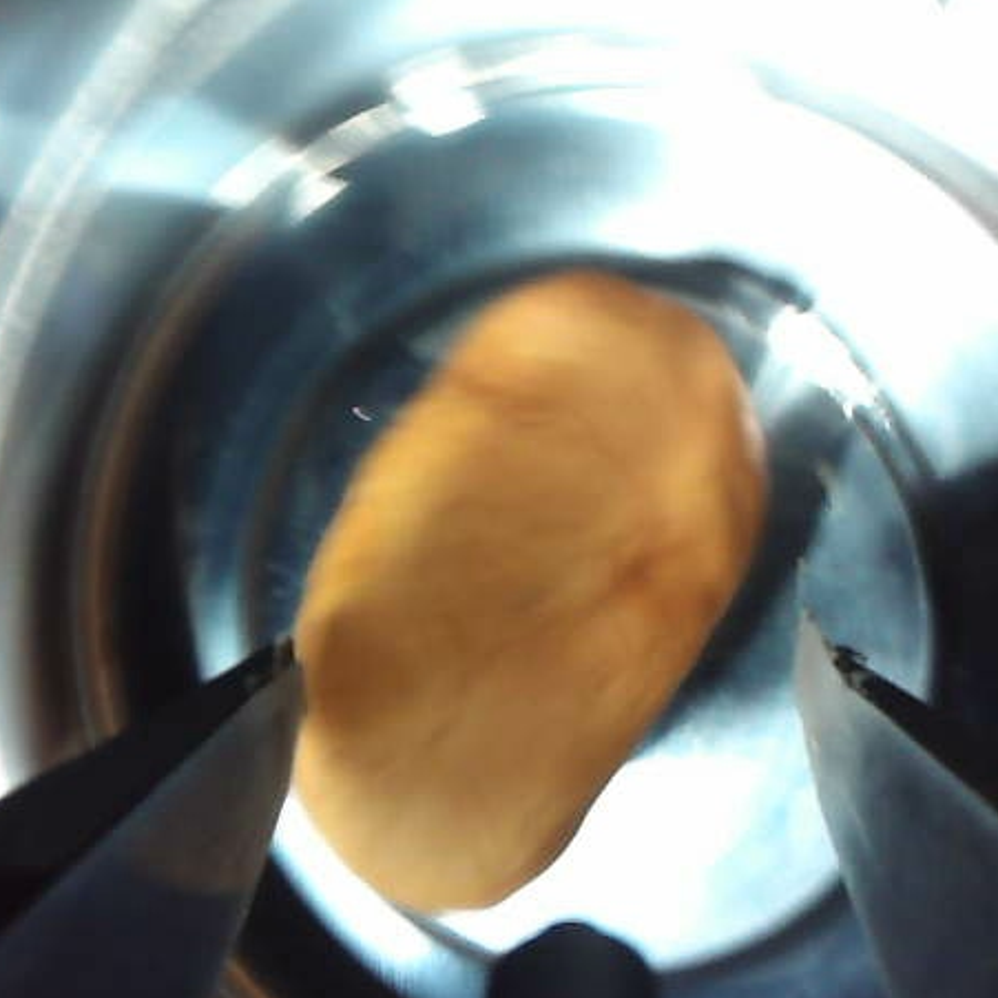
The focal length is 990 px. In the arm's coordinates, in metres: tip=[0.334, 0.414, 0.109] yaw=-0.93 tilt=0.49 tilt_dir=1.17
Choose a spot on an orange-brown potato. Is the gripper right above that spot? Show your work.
Orange-brown potato: pixel (525, 587)
Going straight down, the gripper lands at: (554, 665)
Error right in the image ≈ 0.000 m
Error up in the image ≈ 0.011 m
Image right, in the arm's axes = (cos(yaw), sin(yaw)) = (cos(-0.93), sin(-0.93)) = (0.598, -0.802)
Image up, in the arm's axes = (-sin(yaw), cos(yaw)) = (0.802, 0.598)
Move = error right × image right + error up × image up = 0.000 × (0.598, -0.802) + 0.011 × (0.802, 0.598) = (0.009, 0.007) m
Target = tip + move = (0.334, 0.414) + (0.009, 0.007) = (0.343, 0.421) m
Distance to move = √(0.009² + 0.007²) = 0.011 m
Lined up (within 0.02 m)? 0.011 < 0.02, so yes
